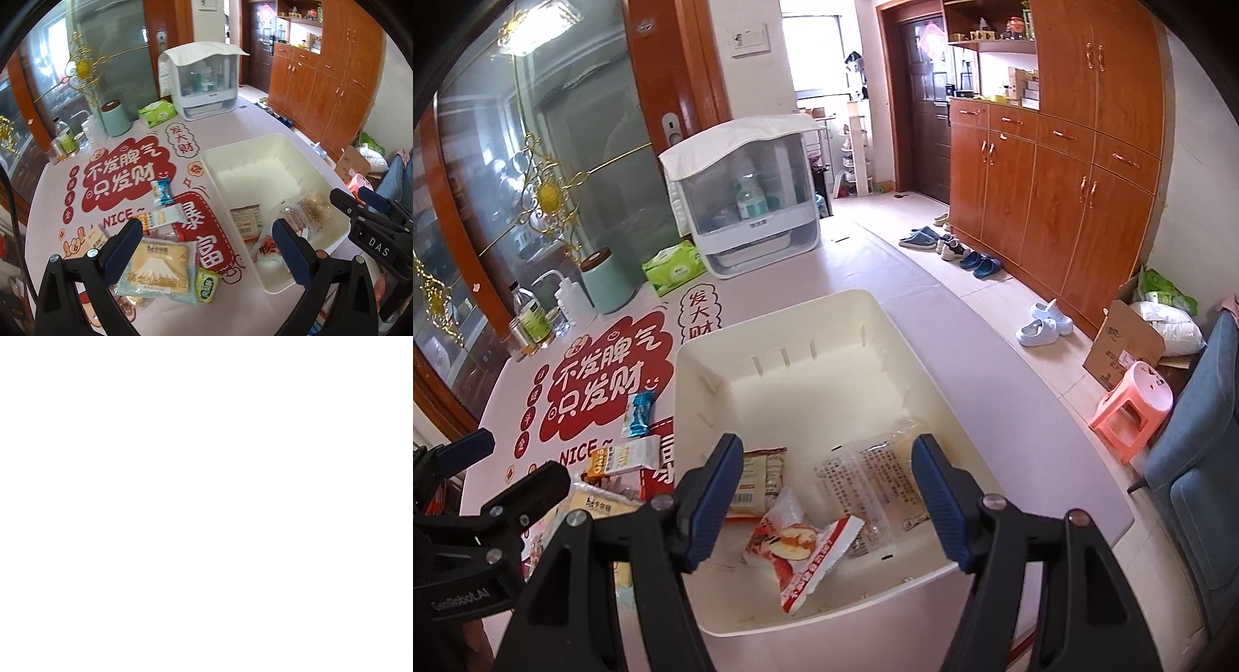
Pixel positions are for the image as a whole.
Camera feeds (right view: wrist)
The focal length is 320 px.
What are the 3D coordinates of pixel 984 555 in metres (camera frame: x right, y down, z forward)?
(0.040, 0.050, 0.060)

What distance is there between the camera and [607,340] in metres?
0.522

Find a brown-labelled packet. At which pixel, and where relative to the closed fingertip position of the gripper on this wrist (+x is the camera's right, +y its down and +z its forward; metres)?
(757, 482), offset (-0.069, 0.085, 0.154)

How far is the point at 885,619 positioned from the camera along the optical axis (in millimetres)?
193

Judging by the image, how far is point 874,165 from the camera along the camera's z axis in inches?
109.49

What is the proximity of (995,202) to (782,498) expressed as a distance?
190.2 cm

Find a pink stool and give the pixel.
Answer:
[1131,408]

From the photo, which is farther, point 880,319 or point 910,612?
point 880,319

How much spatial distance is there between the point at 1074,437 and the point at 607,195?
947 millimetres

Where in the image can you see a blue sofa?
(1193, 465)

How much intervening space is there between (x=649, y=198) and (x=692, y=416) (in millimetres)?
574

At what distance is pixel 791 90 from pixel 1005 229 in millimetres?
1520

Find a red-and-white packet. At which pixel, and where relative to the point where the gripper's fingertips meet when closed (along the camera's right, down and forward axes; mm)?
(806,543), offset (-16, 99, 70)

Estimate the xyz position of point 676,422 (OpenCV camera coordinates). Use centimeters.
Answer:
(-13.9, 6.1, 26.2)

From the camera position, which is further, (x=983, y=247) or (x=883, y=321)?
(x=983, y=247)

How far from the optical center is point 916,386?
0.962 feet

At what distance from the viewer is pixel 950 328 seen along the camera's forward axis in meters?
0.418

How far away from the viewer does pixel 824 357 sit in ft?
1.331

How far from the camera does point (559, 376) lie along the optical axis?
47.3 cm

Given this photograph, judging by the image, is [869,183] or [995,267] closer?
[995,267]

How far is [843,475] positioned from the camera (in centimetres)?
24.8
